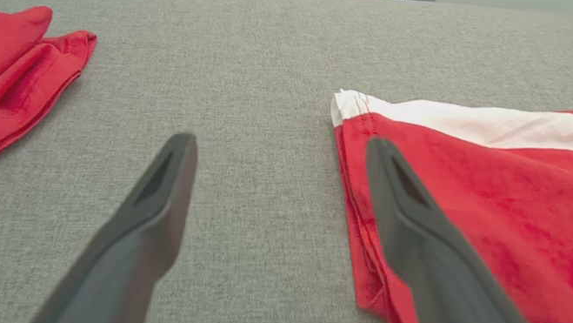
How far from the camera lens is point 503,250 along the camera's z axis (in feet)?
0.658

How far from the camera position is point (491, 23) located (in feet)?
1.384

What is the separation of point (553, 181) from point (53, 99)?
11.07 inches

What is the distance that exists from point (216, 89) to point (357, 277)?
15.3 cm

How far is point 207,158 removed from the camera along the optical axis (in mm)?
242

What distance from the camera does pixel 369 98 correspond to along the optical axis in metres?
0.264

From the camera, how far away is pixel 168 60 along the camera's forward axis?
302mm

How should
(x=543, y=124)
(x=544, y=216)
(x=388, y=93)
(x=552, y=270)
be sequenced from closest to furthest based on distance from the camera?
(x=552, y=270) → (x=544, y=216) → (x=543, y=124) → (x=388, y=93)

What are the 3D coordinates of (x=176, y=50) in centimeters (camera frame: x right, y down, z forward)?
(-8.3, -8.4, 31.2)

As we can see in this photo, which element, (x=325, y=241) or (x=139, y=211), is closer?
(x=139, y=211)

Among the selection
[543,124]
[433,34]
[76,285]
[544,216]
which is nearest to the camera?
[76,285]

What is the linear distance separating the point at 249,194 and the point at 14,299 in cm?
11.7

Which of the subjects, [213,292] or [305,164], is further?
[305,164]

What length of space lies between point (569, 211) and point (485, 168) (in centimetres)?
4.2

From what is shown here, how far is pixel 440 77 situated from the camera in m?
0.328

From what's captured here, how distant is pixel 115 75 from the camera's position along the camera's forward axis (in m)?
0.284

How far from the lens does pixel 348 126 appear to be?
0.808 ft

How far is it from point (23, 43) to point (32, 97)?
0.040 metres

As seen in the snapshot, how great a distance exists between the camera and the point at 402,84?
0.315 metres

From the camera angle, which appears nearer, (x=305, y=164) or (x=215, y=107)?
(x=305, y=164)

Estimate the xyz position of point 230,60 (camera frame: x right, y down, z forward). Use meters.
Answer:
(-0.041, -0.076, 0.310)

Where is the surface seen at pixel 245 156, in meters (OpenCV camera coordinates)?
(-0.024, -0.004, 0.246)

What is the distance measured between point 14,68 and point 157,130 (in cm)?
9.3
